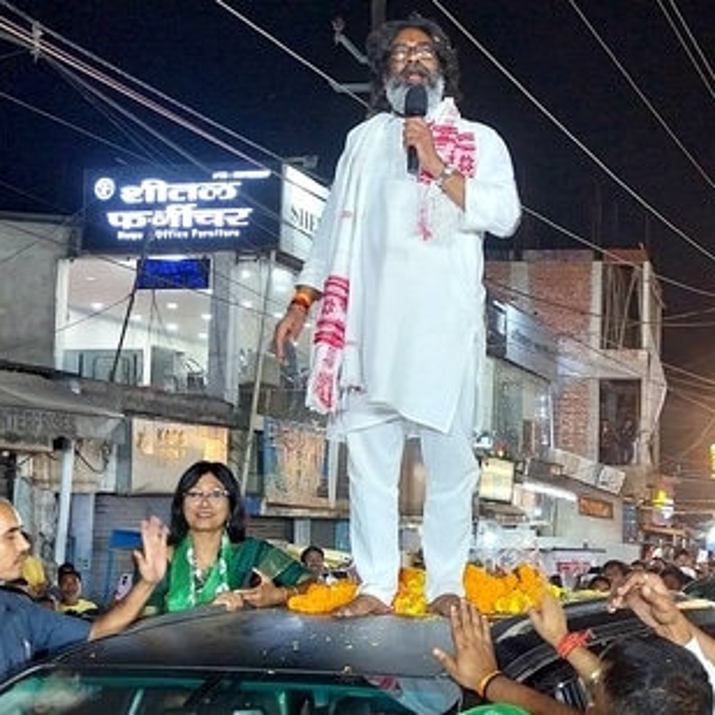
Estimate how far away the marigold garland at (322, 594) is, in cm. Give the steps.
Edges: (286, 603), (357, 593)
Physical span ≈ 23.7 cm
Span in the image = √((357 - 286)² + (603 - 593)²) = 72 px
Focal length ≈ 1360 px
Distance = focal length · physical span / span in the image = 1360 · 23.7 / 72 = 447.7 cm
